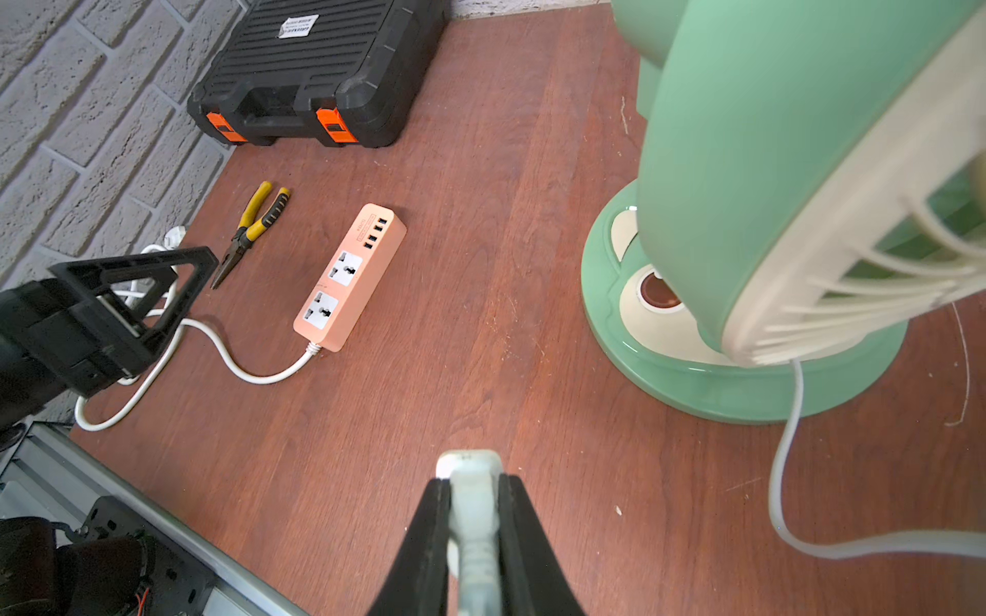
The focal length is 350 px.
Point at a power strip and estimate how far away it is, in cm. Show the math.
Location: (330, 313)
Edges: (312, 342), (391, 210)
Apparent span = √((391 - 312)² + (342 - 210)²) = 154 px
Real span ≈ 16.0 cm
Depth = focal length × real span / apparent span = 350 × 16.0 / 154 = 36.4 cm
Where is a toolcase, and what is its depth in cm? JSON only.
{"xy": [320, 67], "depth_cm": 46.9}
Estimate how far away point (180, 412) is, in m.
0.416
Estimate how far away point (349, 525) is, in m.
0.313
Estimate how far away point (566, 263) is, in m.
0.343
